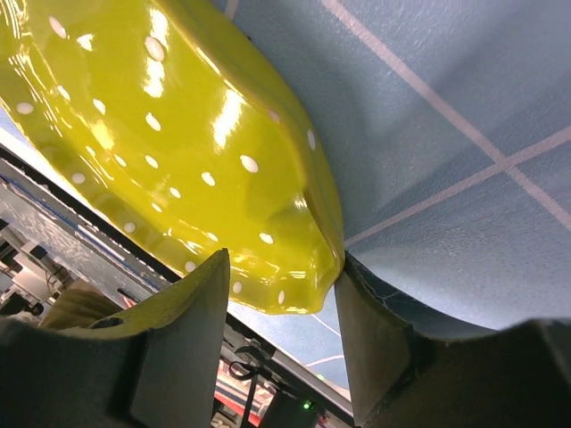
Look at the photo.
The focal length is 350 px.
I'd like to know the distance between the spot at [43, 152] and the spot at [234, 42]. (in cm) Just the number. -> 15.7
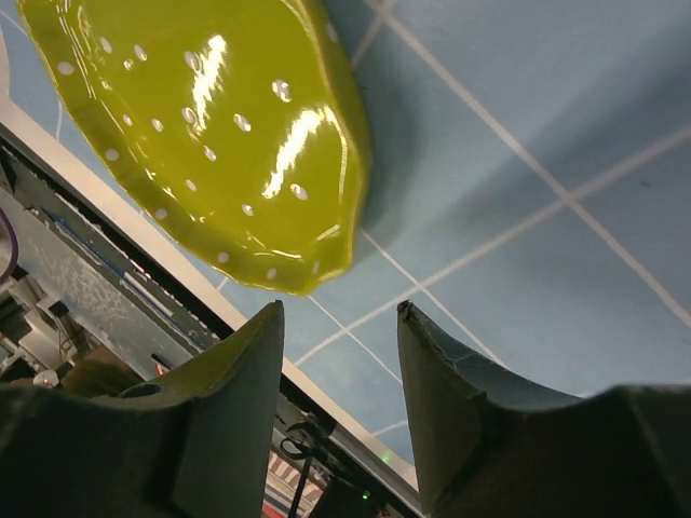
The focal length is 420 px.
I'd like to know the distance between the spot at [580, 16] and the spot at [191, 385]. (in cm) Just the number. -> 12.1
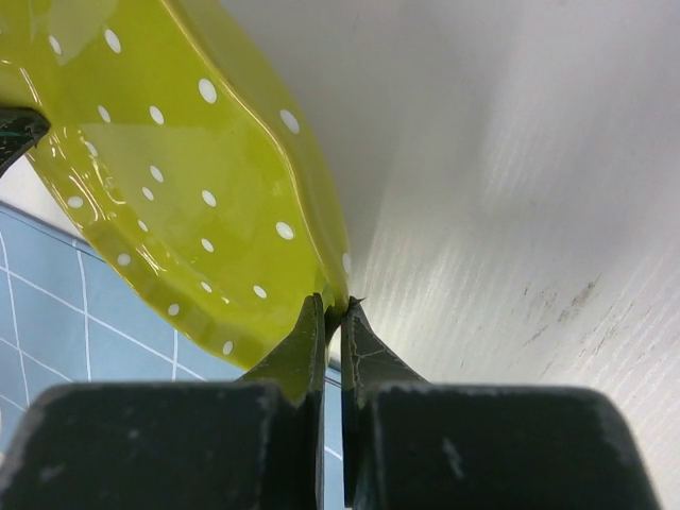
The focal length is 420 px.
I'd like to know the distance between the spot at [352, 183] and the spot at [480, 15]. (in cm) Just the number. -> 8.0
